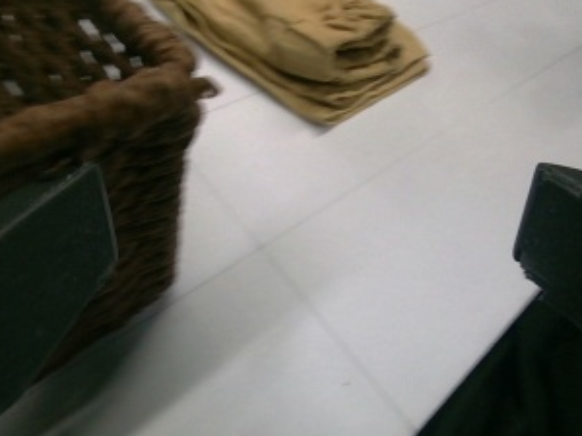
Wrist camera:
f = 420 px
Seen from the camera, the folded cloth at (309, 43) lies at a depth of 0.253 m.
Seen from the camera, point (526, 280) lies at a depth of 0.238 m.
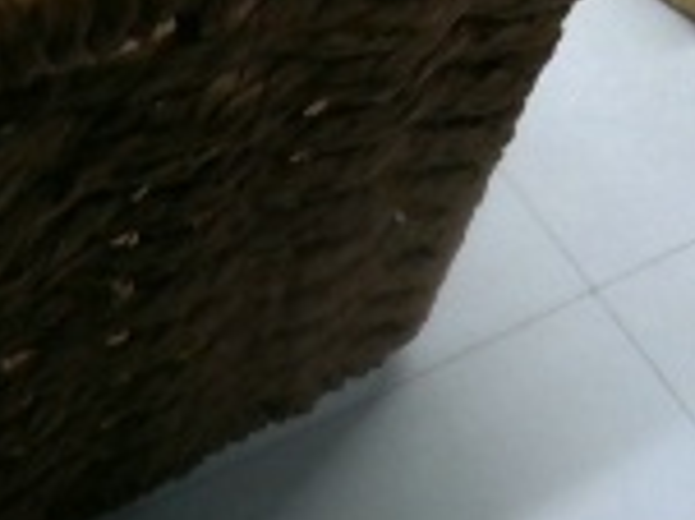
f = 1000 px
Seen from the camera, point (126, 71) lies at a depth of 0.093 m.
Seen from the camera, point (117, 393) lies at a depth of 0.146 m.
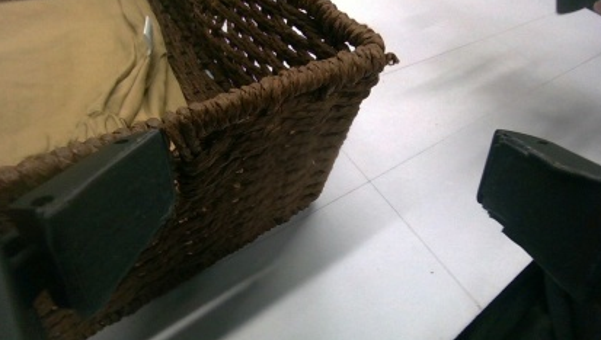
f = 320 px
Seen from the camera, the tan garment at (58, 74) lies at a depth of 0.223 m.
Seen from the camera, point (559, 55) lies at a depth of 0.400 m.
